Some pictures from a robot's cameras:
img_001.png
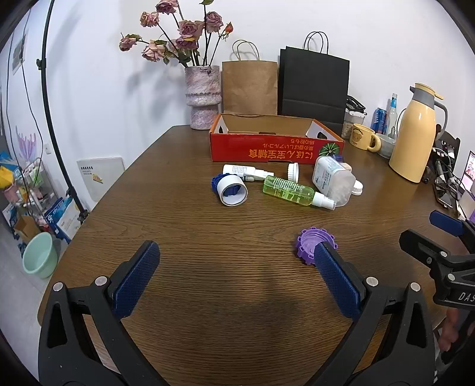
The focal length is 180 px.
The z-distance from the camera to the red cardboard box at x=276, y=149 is forty centimetres.
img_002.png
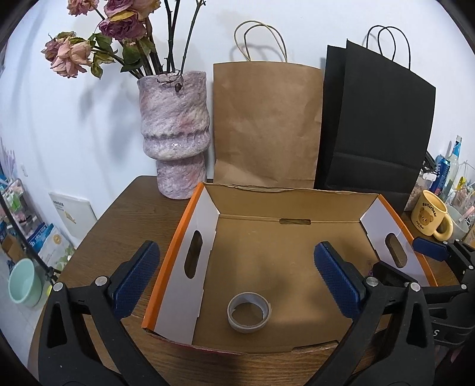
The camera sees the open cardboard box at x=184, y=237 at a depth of nineteen centimetres.
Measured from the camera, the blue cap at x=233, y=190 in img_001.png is twenty-nine centimetres away.
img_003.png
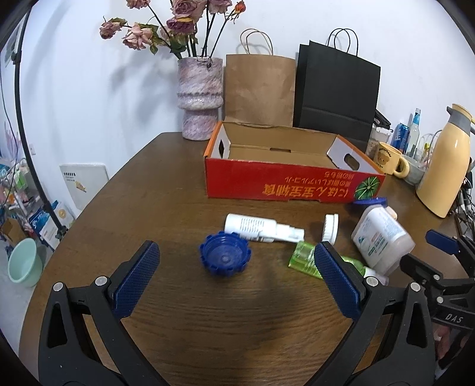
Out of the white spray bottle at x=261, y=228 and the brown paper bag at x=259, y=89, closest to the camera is the white spray bottle.
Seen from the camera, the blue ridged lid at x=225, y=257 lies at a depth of nineteen centimetres.
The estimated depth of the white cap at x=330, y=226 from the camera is twenty centimetres.
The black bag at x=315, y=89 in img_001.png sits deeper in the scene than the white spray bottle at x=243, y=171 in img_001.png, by nineteen centimetres.
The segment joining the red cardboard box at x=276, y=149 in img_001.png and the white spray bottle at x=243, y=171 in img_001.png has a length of eleven centimetres.
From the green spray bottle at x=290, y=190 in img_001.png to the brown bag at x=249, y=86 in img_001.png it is forty-seven centimetres.
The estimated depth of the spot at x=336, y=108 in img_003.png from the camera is forty-two centimetres.
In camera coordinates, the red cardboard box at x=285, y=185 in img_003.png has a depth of twenty-seven centimetres.
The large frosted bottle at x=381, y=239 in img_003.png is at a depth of sixteen centimetres.
